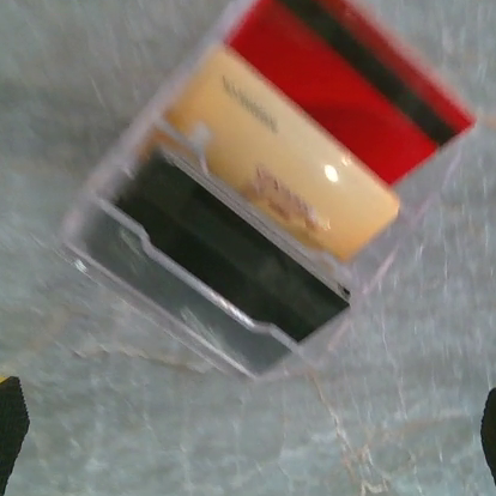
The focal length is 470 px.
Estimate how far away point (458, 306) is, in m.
0.253
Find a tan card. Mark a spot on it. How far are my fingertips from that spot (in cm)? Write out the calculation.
Where the fingertips would meet: at (254, 399), depth ≈ 9.4 cm
Tan card: at (262, 146), depth ≈ 17.1 cm
Forward = object depth - fingertip depth = 17.1 - 9.4 = 7.7 cm
Right of the fingertips ≈ 0.4 cm
Down from the fingertips ≈ -6.3 cm
Total distance = √(forward² + right² + down²) = √(7.7² + 0.4² + (-6.3)²) = 10.0 cm
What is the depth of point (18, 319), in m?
0.180
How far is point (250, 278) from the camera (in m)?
0.169
